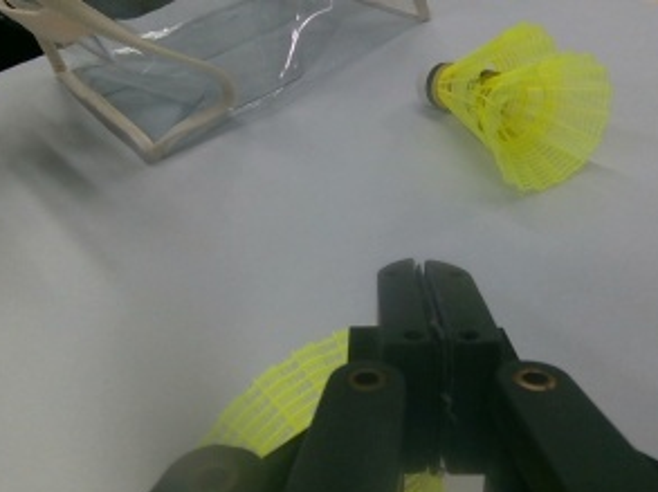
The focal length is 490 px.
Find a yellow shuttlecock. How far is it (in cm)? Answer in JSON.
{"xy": [526, 93], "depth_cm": 24.9}
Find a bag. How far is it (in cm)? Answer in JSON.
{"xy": [133, 84], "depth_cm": 38.2}
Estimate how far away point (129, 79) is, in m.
0.389
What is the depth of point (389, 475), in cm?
5.5
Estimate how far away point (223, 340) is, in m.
0.214
